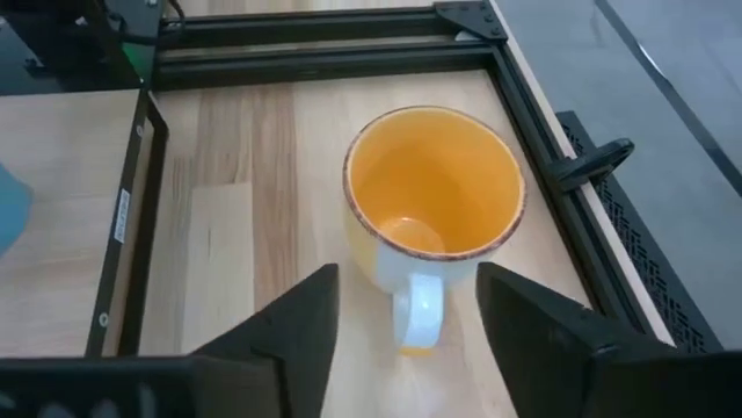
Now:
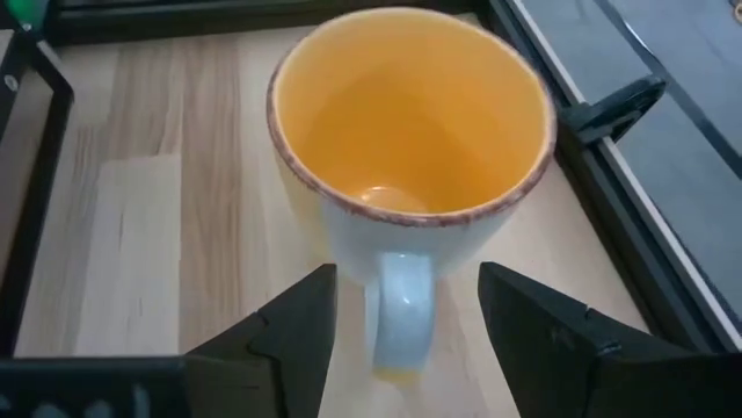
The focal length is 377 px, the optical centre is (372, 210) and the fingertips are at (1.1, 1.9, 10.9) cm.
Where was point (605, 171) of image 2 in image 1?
[580, 211]
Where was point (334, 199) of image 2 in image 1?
[385, 242]
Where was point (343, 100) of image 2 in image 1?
[387, 161]
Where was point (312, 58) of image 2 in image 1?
[372, 138]
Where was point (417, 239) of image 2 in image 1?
[434, 268]
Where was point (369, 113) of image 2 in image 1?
[403, 168]
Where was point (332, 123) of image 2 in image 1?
[377, 176]
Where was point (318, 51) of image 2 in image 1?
[375, 134]
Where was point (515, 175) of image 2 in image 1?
[498, 228]
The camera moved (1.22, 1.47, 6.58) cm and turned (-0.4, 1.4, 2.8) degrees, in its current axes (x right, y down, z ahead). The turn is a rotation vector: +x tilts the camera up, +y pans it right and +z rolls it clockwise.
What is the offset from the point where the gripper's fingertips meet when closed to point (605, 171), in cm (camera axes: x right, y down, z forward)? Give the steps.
Same point in image 1: (580, 211)
Lens distortion: small
Corrected for the turn = (580, 211) rotated by (0.4, -1.4, -2.8) degrees = (568, 199)
Parallax in x = 568 - 605 = -37 px
Pixels from centre = 568 - 372 = 196 px
Depth = (focal length × move right - pixels from centre × move ahead) / parallax = (377 × 1.22 - 196 × 6.58) / (-37) = (459.94 - 1289.68) / (-37) = -829.74 / (-37) = 22.4 cm
Right of the camera ≈ 14.0 cm
Down from the camera ≈ -2.4 cm
Offset = (right, down, depth) - fingertips = (14.0, -2.4, 22.4) - (1.1, 1.9, 10.9) = (12.9, -4.3, 11.5) cm
Is that point where the fingertips would close? no
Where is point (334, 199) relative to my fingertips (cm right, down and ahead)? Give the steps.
Same point in image 1: (385, 242)
Lens distortion: small
Corrected for the turn = (385, 242) rotated by (0.4, -1.4, -2.8) degrees = (377, 239)
Parallax in x = 377 - 334 = 43 px
Pixels from centre = 377 - 372 = 5 px
Depth = (focal length × move right - pixels from centre × move ahead) / parallax = (377 × 1.22 - 5 × 6.58) / 43 = (459.94 - 32.9) / 43 = 427.04 / 43 = 9.9 cm
Right of the camera = (x - centre x) × depth / focal length = (334 - 372) × 9.9 / 377 = -1.0 cm
Down from the camera = (y - centre y) × depth / focal length = (199 - 210) × 9.9 / 377 = -0.3 cm
Offset = (right, down, depth) - fingertips = (-1.0, -0.3, 9.9) - (1.1, 1.9, 10.9) = (-2.1, -2.2, -1.0) cm
Is that point where the fingertips would close? no
